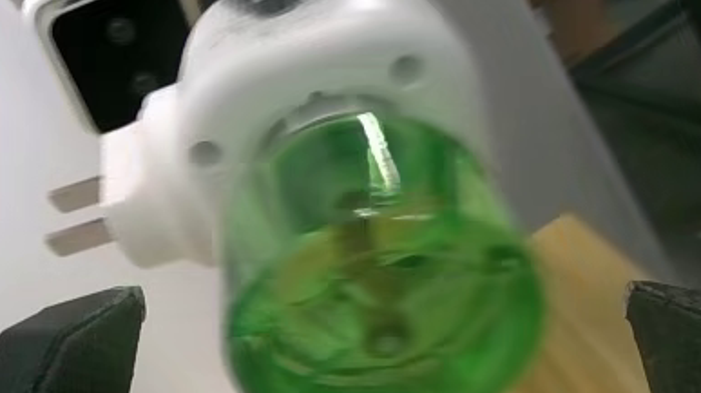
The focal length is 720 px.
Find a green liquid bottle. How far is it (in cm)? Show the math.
Pixel: (386, 305)
Edge pixels: (225, 324), (515, 231)
Apparent span = √((515 - 225)² + (324 - 231)²) = 305 px
True span ≈ 4.4 cm
Distance from the camera = focal length × true span / apparent span = 720 × 4.4 / 305 = 10.4 cm
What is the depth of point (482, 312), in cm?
10.7
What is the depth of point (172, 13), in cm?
20.9
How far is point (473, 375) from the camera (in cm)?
11.0
